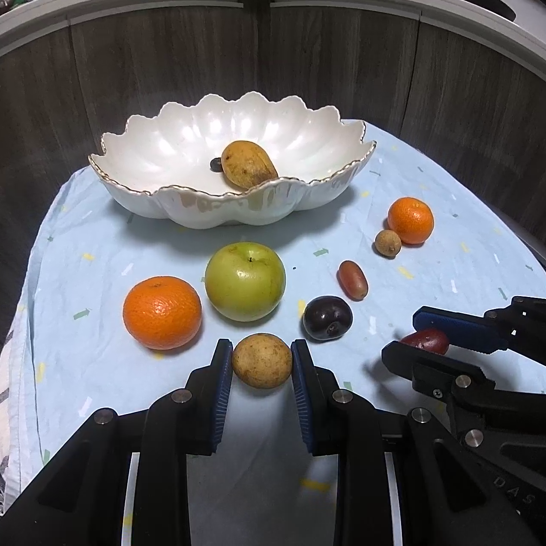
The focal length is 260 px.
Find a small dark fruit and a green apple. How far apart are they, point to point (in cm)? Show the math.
Small dark fruit: at (327, 318), depth ≈ 14.3 cm
Green apple: at (244, 274), depth ≈ 13.9 cm
Gap across the image ≈ 5.2 cm
Depth gap = 14.3 − 13.9 = 0.4 cm
Distance = √(gap across the image² + depth gap²) = √(5.2² + 0.4²) = 5.2 cm
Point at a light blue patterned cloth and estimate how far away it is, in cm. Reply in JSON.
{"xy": [75, 361], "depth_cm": 13.7}
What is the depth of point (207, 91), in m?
0.461
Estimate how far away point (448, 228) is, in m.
0.227
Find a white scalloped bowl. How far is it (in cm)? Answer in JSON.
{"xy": [153, 167], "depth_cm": 27.0}
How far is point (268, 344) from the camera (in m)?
0.109
